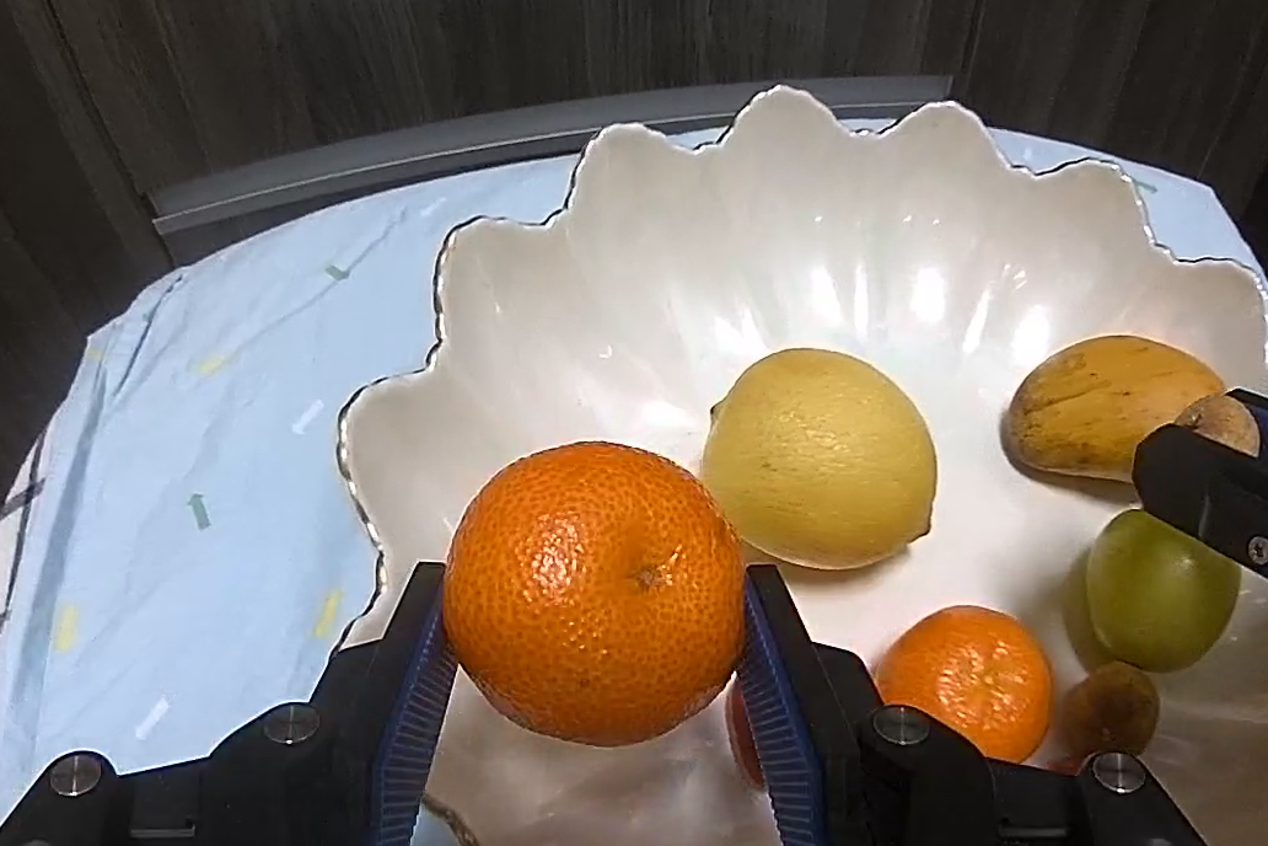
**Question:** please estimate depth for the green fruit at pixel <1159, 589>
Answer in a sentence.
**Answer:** In this image, the depth of the green fruit at pixel <1159, 589> is roughly 0.149 m.

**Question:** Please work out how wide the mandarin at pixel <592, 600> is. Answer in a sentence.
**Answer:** For the mandarin at pixel <592, 600>, the width is 0.043 m.

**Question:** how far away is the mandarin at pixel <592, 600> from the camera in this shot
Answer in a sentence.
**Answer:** Relative to the camera, the mandarin at pixel <592, 600> sits at a depth of 0.096 m.

